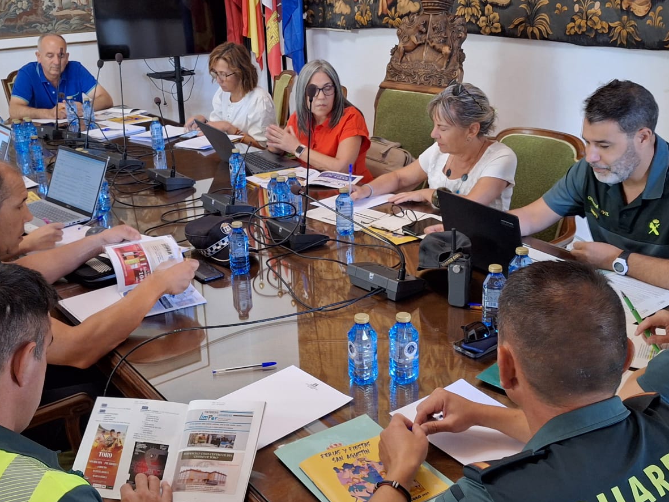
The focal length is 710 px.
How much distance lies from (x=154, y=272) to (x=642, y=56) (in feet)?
8.18

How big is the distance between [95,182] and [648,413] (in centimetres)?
209

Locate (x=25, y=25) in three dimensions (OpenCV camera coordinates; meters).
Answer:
(-2.43, -1.77, 5.44)

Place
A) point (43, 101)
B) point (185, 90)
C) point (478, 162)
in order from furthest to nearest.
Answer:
point (185, 90) → point (43, 101) → point (478, 162)

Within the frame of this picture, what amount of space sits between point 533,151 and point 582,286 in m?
1.98

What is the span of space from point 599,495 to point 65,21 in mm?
5752

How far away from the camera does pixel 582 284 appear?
1.03 m

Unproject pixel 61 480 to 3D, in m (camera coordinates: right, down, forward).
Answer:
(-0.38, 0.32, 0.99)

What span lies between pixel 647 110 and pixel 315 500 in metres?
1.56

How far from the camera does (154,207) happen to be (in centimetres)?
273

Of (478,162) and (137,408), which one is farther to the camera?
(478,162)

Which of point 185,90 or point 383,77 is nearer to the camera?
point 383,77

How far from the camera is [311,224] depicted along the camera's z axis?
97.5 inches

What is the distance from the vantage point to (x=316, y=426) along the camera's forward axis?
1.37 m

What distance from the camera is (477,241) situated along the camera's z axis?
1.96 metres

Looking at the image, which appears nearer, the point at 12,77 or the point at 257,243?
the point at 257,243

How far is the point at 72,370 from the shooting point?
2000 millimetres

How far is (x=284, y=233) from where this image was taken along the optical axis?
2.30 metres

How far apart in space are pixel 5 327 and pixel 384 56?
12.7ft

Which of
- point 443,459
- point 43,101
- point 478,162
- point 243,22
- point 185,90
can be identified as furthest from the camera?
point 185,90

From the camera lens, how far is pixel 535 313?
102 cm

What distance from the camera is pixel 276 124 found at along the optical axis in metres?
4.04

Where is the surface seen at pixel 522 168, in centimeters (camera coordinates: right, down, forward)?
(76, -34, 293)
